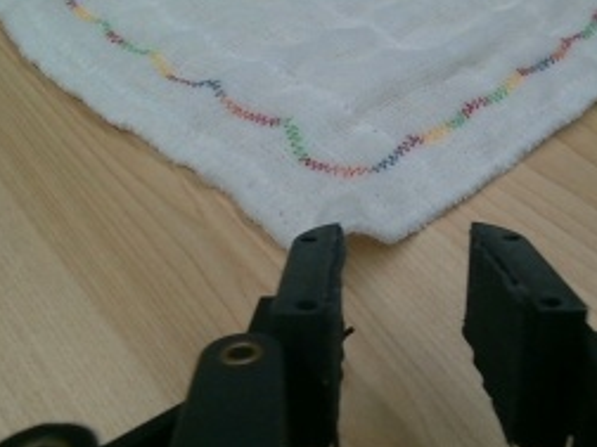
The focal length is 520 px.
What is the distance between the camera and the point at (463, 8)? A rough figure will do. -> 21 centimeters
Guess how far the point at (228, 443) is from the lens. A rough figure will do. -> 5 centimeters
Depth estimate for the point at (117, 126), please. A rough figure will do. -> 19 centimeters
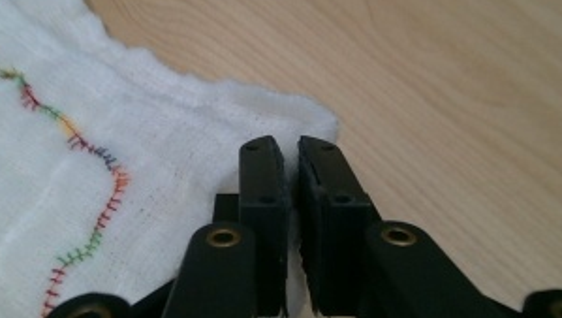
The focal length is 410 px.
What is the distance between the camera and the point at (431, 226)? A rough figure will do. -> 14 centimeters
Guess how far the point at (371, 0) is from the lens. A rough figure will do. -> 19 centimeters
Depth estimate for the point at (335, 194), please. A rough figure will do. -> 8 centimeters
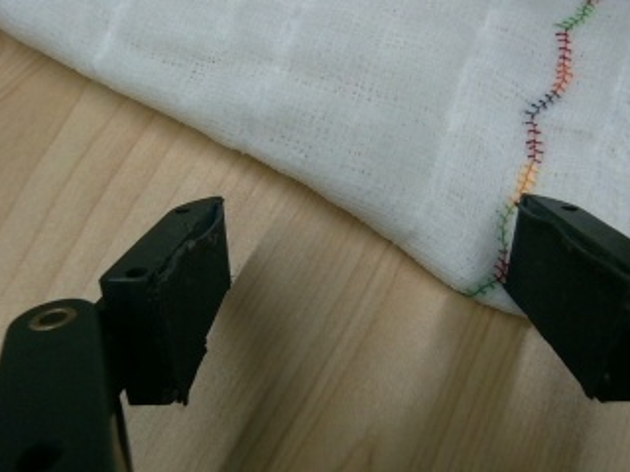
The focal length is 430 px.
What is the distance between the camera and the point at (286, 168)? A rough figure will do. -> 11 centimeters
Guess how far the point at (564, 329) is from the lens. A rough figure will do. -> 7 centimeters
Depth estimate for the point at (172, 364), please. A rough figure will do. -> 7 centimeters
